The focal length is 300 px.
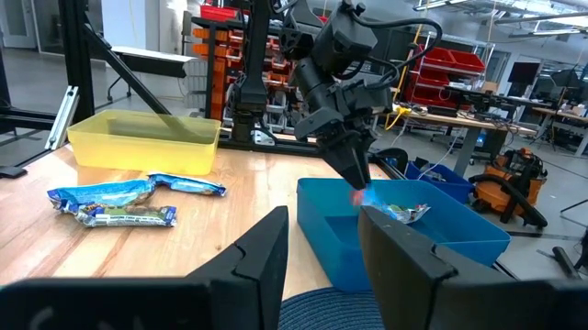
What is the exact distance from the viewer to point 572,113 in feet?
13.122

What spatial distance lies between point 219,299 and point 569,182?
5.038 m

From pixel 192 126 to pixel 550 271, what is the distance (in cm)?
237.2

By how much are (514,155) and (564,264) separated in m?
0.945

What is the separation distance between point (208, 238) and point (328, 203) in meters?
0.204

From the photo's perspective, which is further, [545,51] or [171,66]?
[545,51]

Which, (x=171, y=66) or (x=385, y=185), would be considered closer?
(x=385, y=185)

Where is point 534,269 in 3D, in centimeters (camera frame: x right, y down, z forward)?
(153.4, 67.2, 189.9)

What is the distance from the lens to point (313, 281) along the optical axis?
0.353m

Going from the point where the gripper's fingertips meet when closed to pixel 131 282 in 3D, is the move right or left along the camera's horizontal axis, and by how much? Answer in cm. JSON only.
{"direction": "left", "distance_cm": 3.0}

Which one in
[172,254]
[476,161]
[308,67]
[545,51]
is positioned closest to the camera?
[172,254]

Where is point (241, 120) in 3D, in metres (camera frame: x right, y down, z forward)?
(-0.136, -0.112, 0.730)

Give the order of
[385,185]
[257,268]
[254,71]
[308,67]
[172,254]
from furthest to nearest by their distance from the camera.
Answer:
[254,71] > [385,185] > [308,67] > [172,254] > [257,268]

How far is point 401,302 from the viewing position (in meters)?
0.073

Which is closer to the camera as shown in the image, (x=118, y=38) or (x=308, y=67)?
(x=308, y=67)

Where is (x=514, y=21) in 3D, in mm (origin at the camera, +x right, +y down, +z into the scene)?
(3164, -2104, 4265)

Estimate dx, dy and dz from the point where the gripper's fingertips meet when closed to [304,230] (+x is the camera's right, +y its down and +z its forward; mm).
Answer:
(1, 76, 329)

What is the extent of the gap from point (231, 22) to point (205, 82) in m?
0.612

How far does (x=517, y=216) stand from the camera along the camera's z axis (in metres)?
2.575

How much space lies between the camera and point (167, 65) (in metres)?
3.728

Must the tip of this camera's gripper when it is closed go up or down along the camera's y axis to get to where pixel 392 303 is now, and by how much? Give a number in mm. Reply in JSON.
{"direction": "down", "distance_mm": 18}

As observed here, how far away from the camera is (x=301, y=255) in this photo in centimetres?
39.6

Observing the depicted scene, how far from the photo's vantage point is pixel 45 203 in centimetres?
41.8

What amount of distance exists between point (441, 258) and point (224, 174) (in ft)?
1.860

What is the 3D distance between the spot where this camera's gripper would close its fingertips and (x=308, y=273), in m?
0.281

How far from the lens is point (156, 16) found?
177.66 inches

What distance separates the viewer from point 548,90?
13.955 feet
